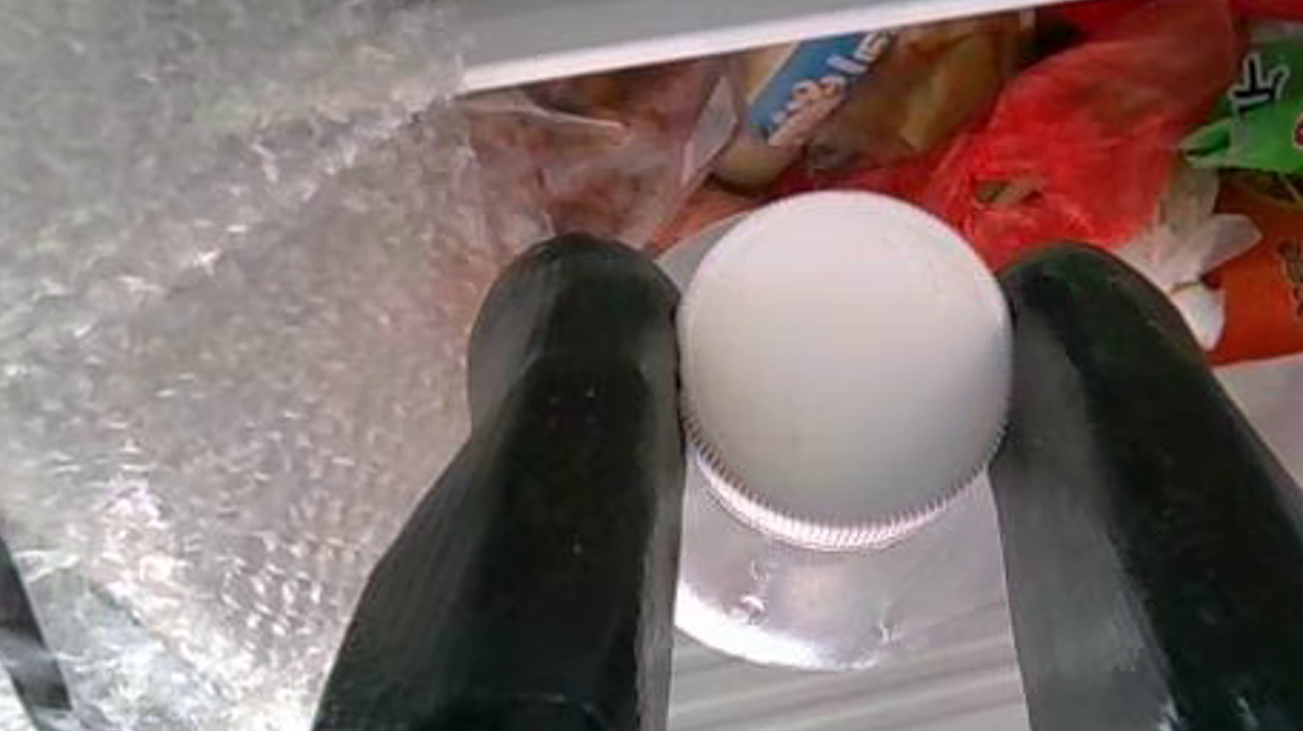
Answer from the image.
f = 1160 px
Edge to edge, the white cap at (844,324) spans 1.0 in.
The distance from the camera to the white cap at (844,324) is 3.7 in.
